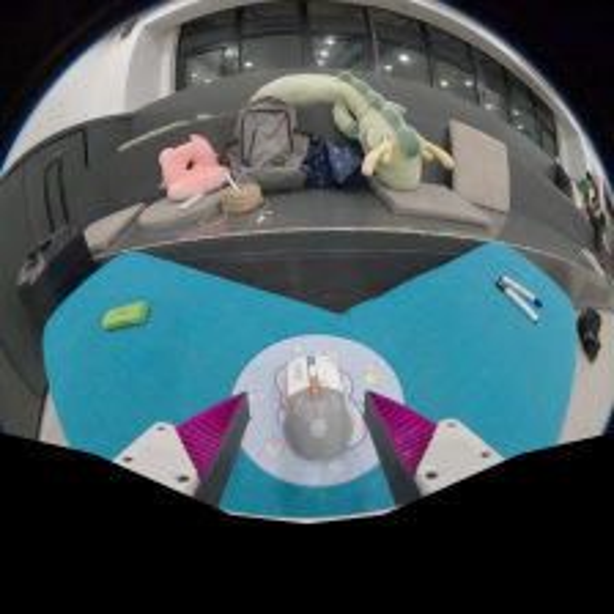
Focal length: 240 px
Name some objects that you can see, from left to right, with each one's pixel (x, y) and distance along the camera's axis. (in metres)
- green eraser: [124, 316], 0.343 m
- gray cushion: [163, 215], 0.736 m
- pink neck pillow: [193, 168], 0.890 m
- gray backpack: [267, 149], 0.804 m
- gray computer mouse: [319, 426], 0.203 m
- dark blue bag: [324, 163], 0.874 m
- gray cushion: [428, 201], 0.777 m
- gray cushion: [481, 160], 0.846 m

